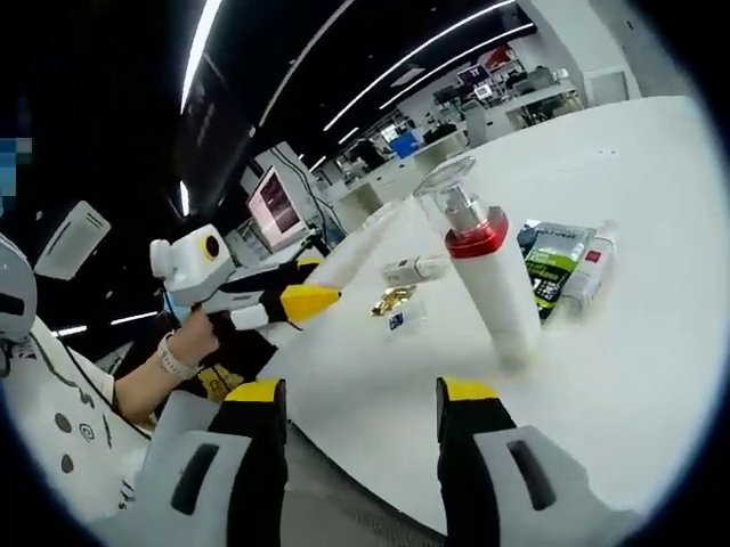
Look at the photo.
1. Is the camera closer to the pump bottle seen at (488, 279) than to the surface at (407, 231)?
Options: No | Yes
Yes
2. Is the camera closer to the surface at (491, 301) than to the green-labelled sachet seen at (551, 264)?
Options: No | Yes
Yes
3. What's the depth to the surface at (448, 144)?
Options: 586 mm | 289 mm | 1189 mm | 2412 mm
2412 mm
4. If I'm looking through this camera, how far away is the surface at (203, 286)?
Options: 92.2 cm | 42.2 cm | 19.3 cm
19.3 cm
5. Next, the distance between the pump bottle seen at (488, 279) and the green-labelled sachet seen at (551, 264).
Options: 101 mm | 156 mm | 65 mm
156 mm
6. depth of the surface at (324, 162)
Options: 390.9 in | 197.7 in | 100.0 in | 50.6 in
197.7 in
